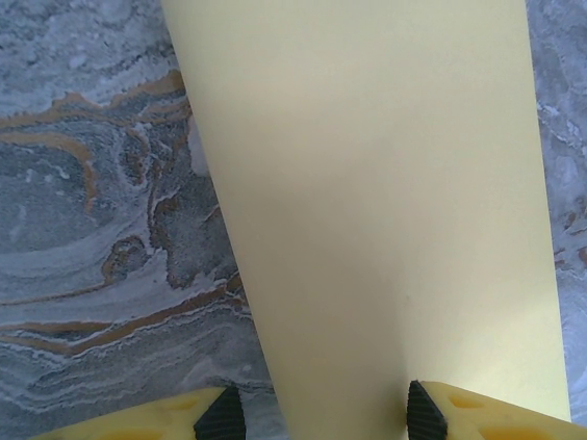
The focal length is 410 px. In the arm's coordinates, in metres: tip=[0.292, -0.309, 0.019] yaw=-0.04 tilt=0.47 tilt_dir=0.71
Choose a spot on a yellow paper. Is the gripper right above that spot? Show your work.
Yellow paper: pixel (368, 130)
Going straight down, the gripper lands at: (315, 395)
Gap right in the picture ≈ 0.013 m
Gap up in the picture ≈ 0.062 m
Picture right, in the arm's axes = (cos(yaw), sin(yaw)) = (cos(-0.04), sin(-0.04)) = (0.999, -0.040)
Picture up, in the arm's axes = (-sin(yaw), cos(yaw)) = (0.040, 0.999)
Move = gap right * picture right + gap up * picture up = 0.013 * (0.999, -0.040) + 0.062 * (0.040, 0.999) = (0.015, 0.061) m
Goal = tip + move = (0.292, -0.309) + (0.015, 0.061) = (0.307, -0.248) m
Distance to move = sqrt(0.015^2 + 0.061^2) = 0.063 m
Lined up (within 0.02 m)? 0.063 >= 0.02, so no
